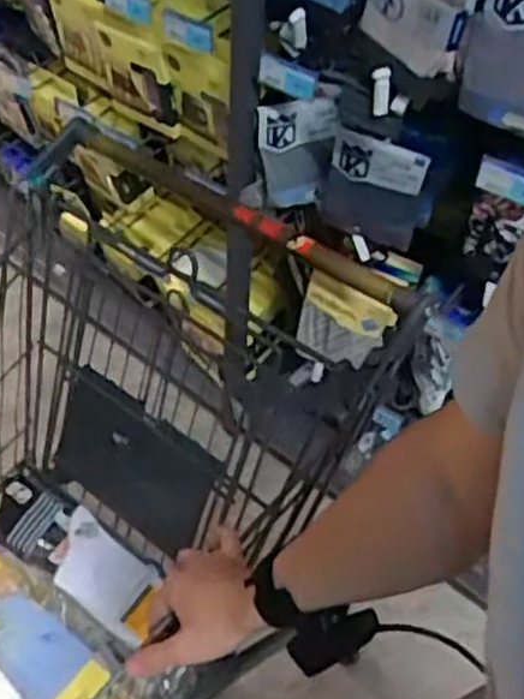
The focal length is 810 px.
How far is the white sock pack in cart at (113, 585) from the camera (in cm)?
102.5
